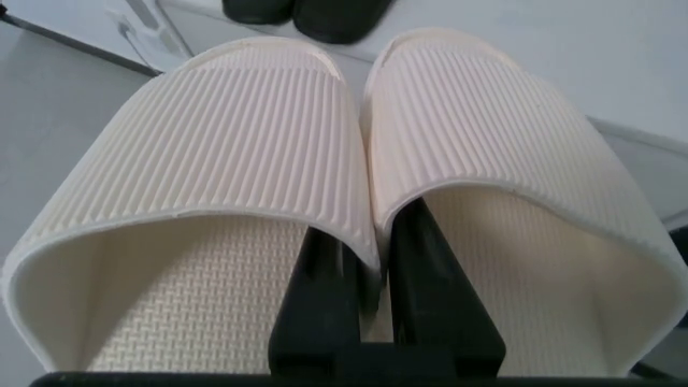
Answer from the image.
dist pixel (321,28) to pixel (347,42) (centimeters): 3.0
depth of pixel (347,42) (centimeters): 33.1
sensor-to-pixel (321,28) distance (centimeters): 33.7
